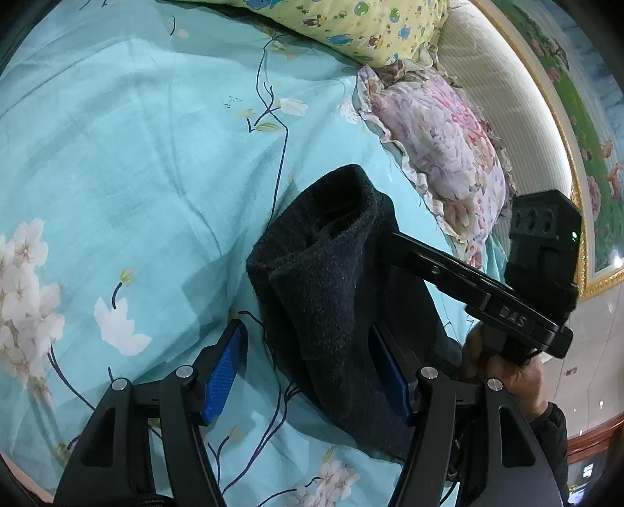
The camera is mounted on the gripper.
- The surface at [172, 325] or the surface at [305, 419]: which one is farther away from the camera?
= surface at [305, 419]
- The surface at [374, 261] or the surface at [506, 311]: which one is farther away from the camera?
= surface at [374, 261]
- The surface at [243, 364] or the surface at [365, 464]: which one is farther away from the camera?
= surface at [365, 464]
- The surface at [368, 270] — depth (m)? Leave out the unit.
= 0.142
